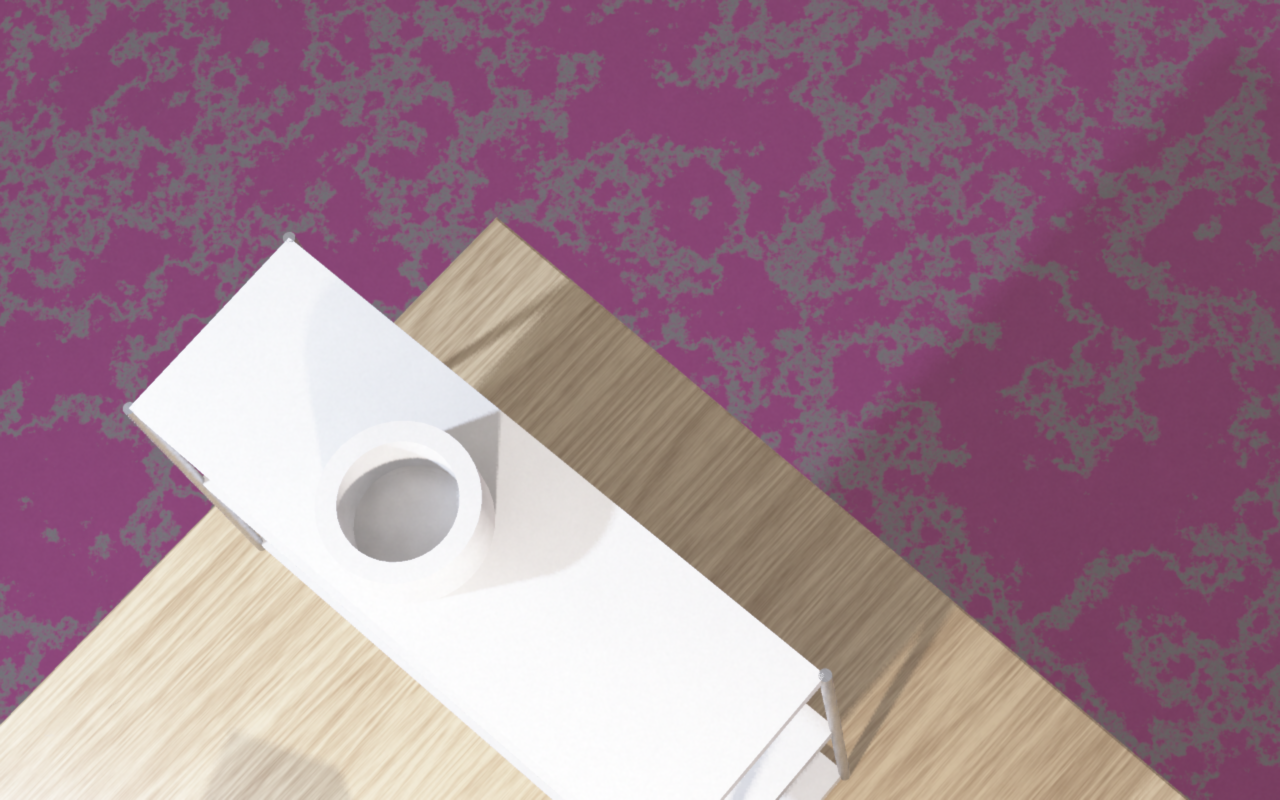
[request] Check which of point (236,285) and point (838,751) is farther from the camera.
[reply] Point (236,285) is the farther one.
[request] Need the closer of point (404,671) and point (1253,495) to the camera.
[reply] Going with point (404,671).
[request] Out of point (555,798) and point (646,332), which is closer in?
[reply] That's point (555,798).
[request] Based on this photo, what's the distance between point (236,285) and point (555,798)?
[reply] Looks like 1.36 metres.
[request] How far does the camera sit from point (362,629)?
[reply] I'd say 1.83 metres.
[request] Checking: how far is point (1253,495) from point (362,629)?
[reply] Around 1.29 metres, point to point.
